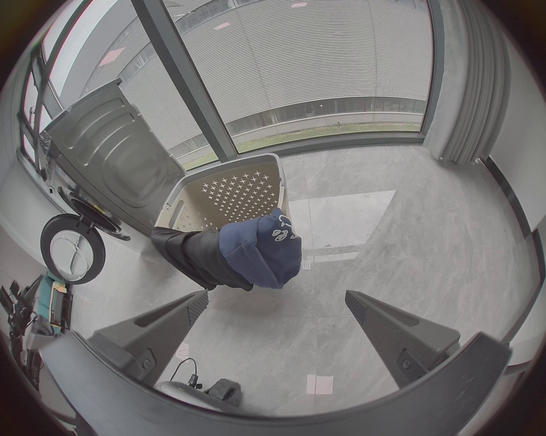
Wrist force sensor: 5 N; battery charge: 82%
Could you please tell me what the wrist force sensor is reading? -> The wrist force sensor is reading 5 N.
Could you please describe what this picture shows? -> A wide-angle view from a robot gripper shows a light-coloured basket with dark and blue clothing draped over its edge, standing on a shiny grey floor near large windows.
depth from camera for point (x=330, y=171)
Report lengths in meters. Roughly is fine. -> approximately 0.79 metres
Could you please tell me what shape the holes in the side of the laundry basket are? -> Small crosses or stars
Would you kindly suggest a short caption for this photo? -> Gripper approaching a laundry basket
